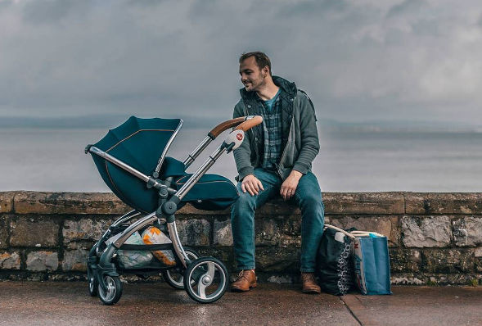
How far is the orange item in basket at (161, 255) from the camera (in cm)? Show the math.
Edges: (146, 228), (174, 265)
True span ≈ 29.1 cm
Span in pixels = √((174 - 146)² + (265 - 228)²) = 46 px
Focal length ≈ 790 px
Depth = focal length × true span / span in pixels = 790 × 29.1 / 46 = 499.8 cm
